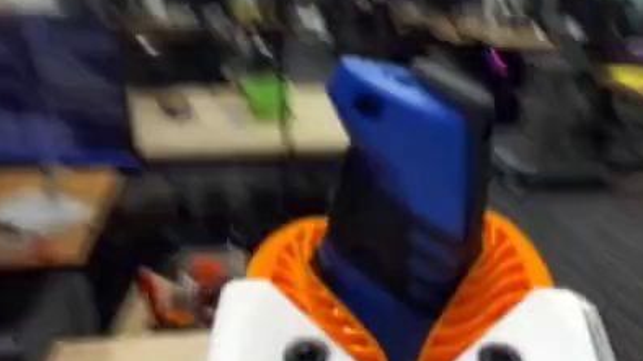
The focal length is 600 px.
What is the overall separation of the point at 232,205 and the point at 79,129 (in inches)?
60.77

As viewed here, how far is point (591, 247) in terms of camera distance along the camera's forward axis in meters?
3.165

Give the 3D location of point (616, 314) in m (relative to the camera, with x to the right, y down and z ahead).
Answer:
(1.332, 0.607, 2.570)

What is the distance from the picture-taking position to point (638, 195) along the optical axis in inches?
152.36

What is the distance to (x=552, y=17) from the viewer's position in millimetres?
4731

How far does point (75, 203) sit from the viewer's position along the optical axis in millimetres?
1832

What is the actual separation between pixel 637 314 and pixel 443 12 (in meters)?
3.480

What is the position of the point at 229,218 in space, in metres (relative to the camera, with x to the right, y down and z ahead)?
(-0.437, 0.182, 2.933)

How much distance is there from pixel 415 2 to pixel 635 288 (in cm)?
351.1

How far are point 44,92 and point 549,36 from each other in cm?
418.7

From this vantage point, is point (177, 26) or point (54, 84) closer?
point (54, 84)

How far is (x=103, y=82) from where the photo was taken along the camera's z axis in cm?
153.4

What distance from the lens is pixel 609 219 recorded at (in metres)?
3.507

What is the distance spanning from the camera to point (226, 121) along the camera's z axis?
273.6 centimetres

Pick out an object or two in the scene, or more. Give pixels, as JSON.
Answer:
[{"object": "screwdriver", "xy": [408, 195]}]

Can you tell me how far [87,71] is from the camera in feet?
5.005
